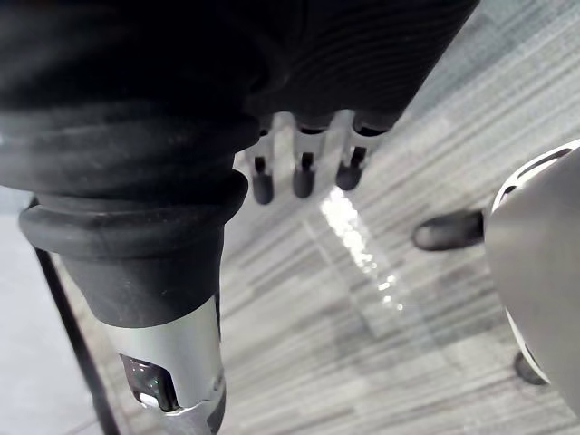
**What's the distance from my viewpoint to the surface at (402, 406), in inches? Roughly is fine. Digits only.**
24

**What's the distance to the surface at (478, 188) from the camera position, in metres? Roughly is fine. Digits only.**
0.51

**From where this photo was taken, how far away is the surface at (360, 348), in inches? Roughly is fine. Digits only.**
25

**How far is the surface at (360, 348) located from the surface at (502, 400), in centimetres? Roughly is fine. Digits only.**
27

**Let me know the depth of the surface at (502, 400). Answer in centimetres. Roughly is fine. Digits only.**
52

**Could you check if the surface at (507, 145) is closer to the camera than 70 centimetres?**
Yes

